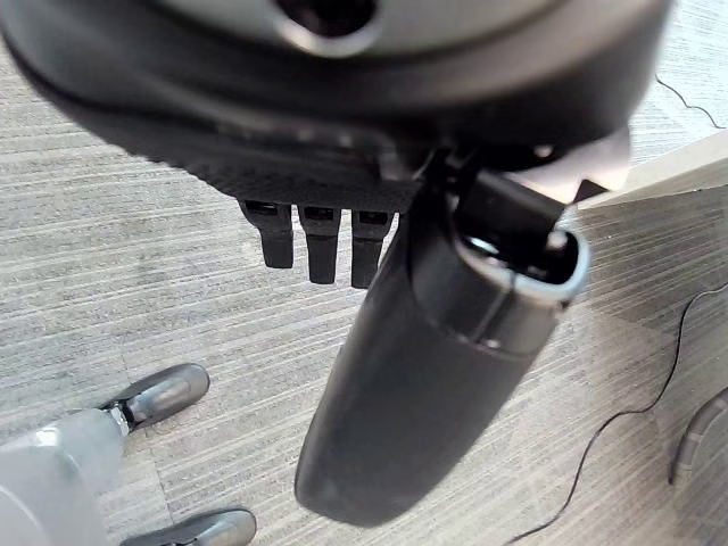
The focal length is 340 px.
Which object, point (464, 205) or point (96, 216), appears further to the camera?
point (96, 216)

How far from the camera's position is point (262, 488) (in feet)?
2.00

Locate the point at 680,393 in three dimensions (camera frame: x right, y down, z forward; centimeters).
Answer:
(96.3, 34.3, 108.2)

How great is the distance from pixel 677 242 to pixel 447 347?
5.078 feet

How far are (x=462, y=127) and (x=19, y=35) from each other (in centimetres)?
5.9

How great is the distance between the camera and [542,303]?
0.06m

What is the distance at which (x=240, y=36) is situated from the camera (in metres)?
0.04

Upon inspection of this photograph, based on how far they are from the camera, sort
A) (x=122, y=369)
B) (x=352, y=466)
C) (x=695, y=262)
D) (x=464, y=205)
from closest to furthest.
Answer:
(x=464, y=205), (x=352, y=466), (x=122, y=369), (x=695, y=262)

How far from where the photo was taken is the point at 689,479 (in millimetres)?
1040

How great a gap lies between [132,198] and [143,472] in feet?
1.53

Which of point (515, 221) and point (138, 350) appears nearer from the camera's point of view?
point (515, 221)

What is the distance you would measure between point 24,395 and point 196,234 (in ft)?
1.16

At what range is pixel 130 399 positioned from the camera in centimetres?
53.6

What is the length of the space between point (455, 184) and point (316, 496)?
0.09 metres

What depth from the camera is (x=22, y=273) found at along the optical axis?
1.776ft

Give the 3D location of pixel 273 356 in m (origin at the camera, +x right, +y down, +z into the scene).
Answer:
(-0.200, 0.135, 0.651)

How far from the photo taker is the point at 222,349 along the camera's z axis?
623 mm

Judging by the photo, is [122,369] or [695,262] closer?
[122,369]

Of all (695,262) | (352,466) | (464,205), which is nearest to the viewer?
(464,205)

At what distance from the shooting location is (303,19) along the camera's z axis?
0.131 ft

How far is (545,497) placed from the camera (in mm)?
831

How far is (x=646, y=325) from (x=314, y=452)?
4.269 ft

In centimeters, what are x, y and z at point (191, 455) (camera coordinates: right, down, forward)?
(-31.8, 28.9, 58.2)
